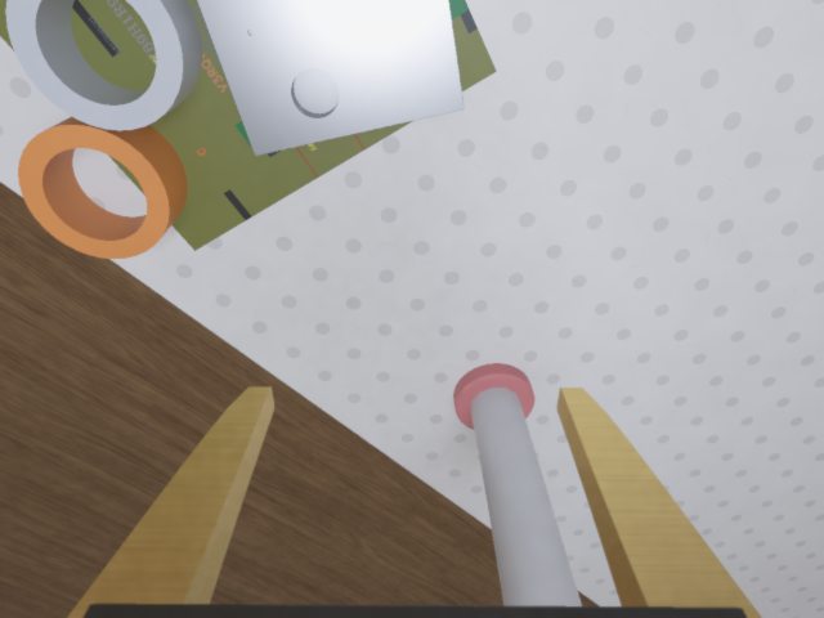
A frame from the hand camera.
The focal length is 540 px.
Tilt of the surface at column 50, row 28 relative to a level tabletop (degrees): 90
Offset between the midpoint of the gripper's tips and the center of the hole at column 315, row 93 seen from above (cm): 6.2
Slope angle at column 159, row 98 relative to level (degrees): 0
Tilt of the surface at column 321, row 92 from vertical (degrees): 90
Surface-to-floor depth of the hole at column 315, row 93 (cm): 1.5
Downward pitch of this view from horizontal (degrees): 56
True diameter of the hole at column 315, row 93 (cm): 3.6
